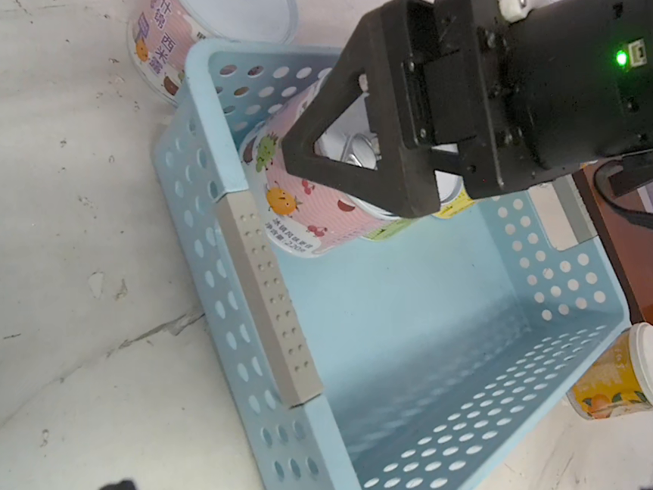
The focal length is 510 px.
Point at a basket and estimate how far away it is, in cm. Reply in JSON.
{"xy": [402, 351], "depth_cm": 33.6}
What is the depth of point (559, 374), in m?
0.314
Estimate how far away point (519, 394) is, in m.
0.308
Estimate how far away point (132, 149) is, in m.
0.264
